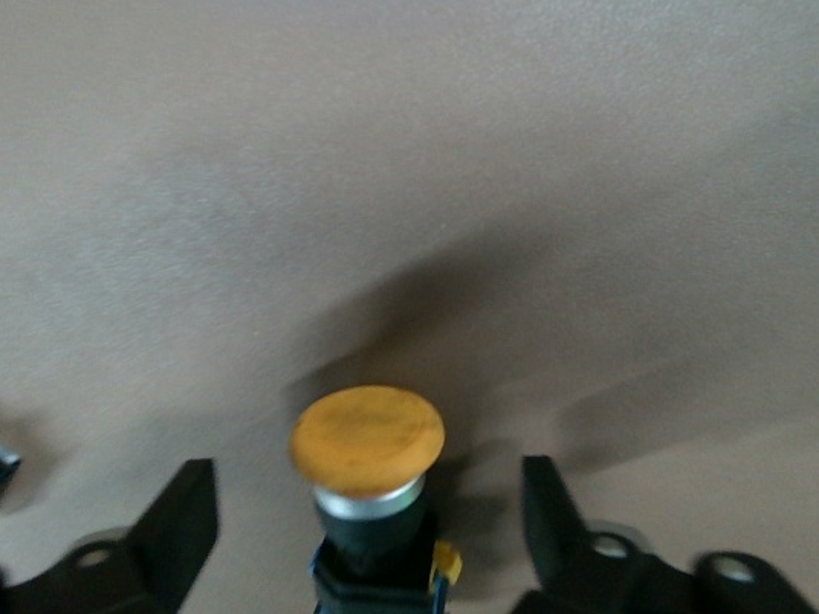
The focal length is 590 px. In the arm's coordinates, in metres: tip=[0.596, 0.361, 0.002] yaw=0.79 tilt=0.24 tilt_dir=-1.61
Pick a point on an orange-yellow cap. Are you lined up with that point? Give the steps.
Orange-yellow cap: pixel (362, 440)
Going straight down, the gripper lands at: (369, 474)
Offset right in the image ≈ 0.003 m
Offset up in the image ≈ 0.021 m
Image right, in the arm's axes = (cos(yaw), sin(yaw)) = (cos(0.79), sin(0.79)) = (0.704, 0.710)
Image up, in the arm's axes = (-sin(yaw), cos(yaw)) = (-0.710, 0.704)
Move = offset right × image right + offset up × image up = 0.003 × (0.704, 0.710) + 0.021 × (-0.710, 0.704) = (-0.013, 0.017) m
New position = tip + move = (0.596, 0.361) + (-0.013, 0.017) = (0.583, 0.378) m
Length of the move = √((-0.013)² + 0.017²) = 0.021 m
Lined up (within 0.02 m)? 0.021 ≥ 0.02, so no
